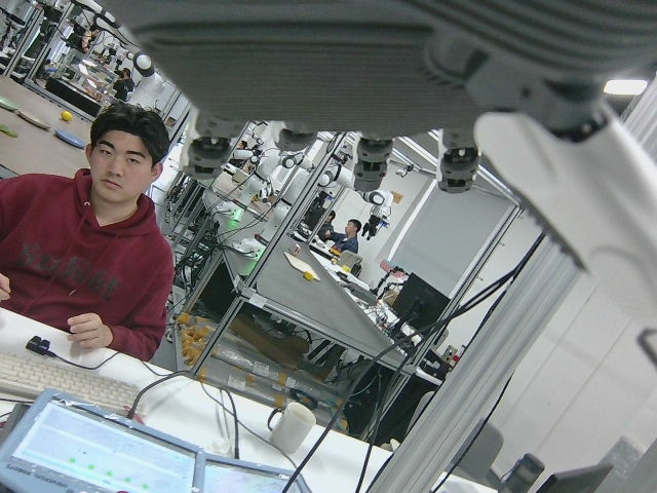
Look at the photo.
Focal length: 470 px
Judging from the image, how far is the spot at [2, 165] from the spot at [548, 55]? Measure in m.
2.26 metres.
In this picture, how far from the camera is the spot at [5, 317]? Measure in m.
1.04 metres.
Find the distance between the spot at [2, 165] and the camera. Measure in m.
1.87 metres.
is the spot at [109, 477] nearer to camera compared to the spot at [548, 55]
No.
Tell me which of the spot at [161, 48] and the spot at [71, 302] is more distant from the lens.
The spot at [71, 302].
